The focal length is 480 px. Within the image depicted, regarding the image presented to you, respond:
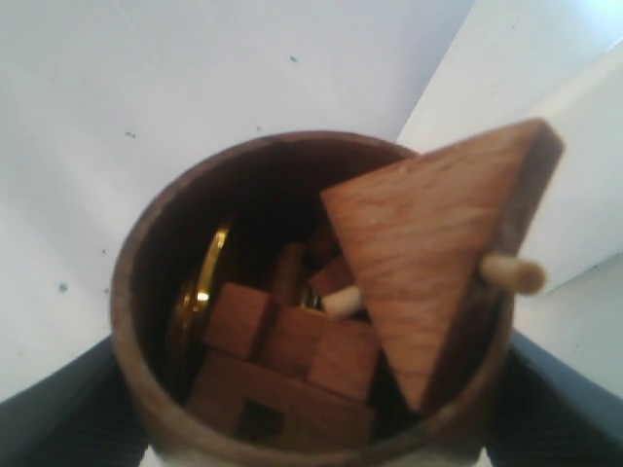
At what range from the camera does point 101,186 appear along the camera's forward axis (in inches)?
19.49

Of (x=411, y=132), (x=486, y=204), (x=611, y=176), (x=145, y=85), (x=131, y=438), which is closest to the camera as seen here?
(x=486, y=204)

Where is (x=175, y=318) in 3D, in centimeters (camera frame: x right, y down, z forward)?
(-2.9, 2.3, 10.3)

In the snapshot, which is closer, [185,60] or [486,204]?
[486,204]

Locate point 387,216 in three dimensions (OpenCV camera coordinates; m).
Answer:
(0.013, 0.001, 0.082)

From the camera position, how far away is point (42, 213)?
475mm

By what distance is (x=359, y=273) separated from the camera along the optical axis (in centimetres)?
8.2

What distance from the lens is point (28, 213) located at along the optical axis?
47.0cm

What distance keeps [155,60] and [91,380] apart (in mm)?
476

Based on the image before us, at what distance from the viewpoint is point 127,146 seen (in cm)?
50.1

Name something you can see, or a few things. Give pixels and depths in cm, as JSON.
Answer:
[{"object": "triangular wedge", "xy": [428, 263], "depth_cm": 7.5}]

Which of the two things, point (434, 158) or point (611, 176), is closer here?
point (434, 158)

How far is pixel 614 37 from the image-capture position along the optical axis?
0.400m

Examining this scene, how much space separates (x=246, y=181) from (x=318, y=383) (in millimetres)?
47

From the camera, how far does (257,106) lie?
1.834ft

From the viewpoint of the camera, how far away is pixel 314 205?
0.389ft

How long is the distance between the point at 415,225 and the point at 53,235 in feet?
1.597

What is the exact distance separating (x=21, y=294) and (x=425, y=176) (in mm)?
504
